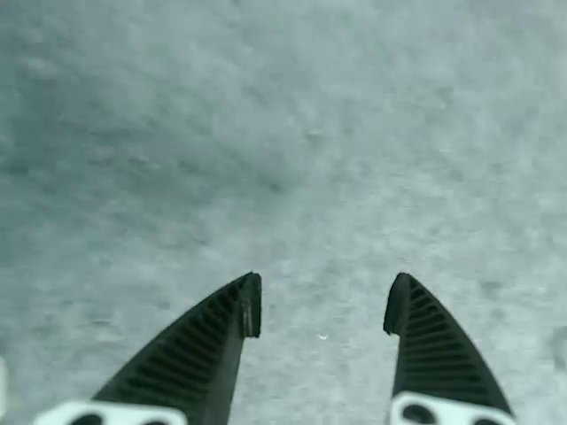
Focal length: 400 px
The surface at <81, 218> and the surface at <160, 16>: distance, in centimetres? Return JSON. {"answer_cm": 8.8}
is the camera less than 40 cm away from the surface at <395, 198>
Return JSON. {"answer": true}
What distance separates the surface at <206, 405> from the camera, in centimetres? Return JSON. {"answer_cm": 7.9}
